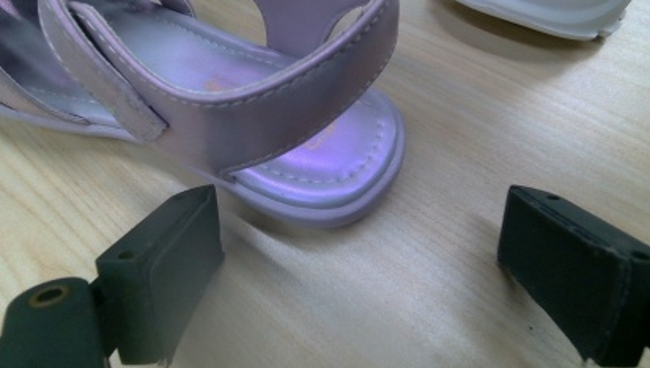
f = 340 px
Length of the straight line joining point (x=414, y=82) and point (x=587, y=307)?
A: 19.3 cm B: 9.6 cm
B
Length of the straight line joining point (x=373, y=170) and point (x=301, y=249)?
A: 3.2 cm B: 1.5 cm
A
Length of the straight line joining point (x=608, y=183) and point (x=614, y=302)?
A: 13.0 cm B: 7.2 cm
B
